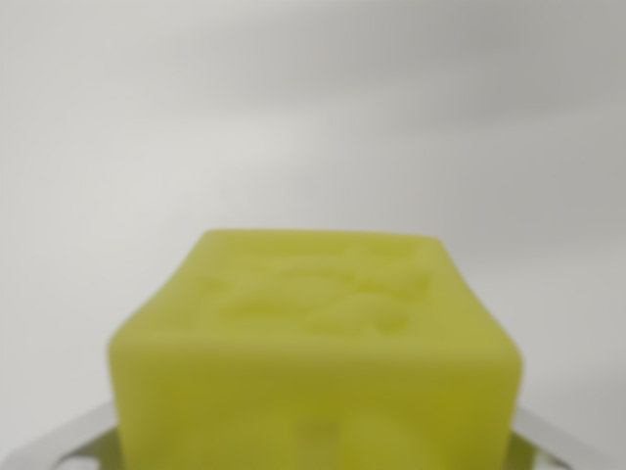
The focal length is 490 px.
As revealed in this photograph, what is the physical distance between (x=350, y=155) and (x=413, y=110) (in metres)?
0.051

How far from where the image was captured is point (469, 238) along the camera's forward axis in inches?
14.23

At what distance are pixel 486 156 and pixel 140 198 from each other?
0.244 metres

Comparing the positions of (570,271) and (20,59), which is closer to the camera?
(20,59)

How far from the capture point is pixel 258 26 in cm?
32.3

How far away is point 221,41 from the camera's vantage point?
12.82 inches

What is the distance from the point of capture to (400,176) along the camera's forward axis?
0.349 meters

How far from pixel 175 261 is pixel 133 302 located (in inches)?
1.84

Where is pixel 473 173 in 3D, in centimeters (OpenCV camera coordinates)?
(10.5, -4.2, 34.9)

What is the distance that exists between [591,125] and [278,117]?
21.1 centimetres

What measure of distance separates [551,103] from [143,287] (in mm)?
315

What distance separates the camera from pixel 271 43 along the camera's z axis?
32.6 cm

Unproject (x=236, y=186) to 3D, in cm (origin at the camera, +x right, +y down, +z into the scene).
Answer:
(-6.2, -3.4, 35.2)

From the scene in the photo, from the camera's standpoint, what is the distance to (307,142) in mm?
343

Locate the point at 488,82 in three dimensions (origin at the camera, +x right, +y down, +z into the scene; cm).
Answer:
(10.9, -10.0, 33.2)

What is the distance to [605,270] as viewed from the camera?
0.367 m

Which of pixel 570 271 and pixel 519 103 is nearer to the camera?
pixel 519 103

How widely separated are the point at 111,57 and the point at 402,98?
7.63 inches

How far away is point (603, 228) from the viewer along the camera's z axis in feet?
1.176

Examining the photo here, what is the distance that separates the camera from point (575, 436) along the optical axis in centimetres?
40.3
